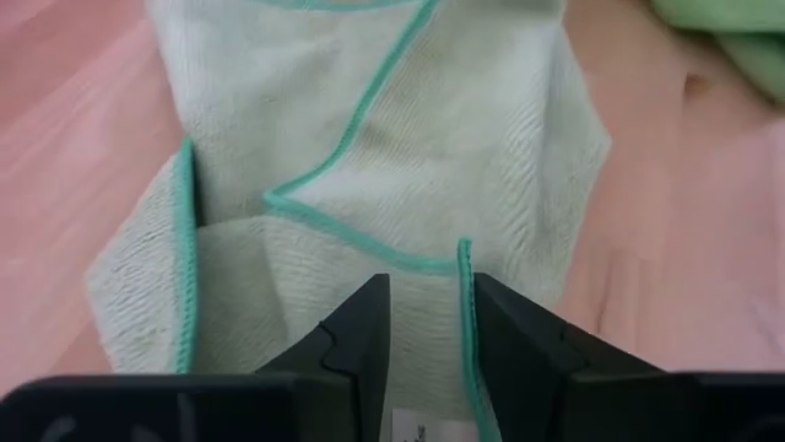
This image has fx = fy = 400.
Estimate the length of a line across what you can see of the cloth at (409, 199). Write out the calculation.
Physical size: about 15.0 cm
Edge pixels: (174, 156), (577, 230)
Apparent size = sqrt((577 - 174)^2 + (230 - 156)^2) = 410 px
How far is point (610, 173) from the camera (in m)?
0.186
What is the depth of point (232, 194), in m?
0.144
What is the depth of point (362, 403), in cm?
6.8
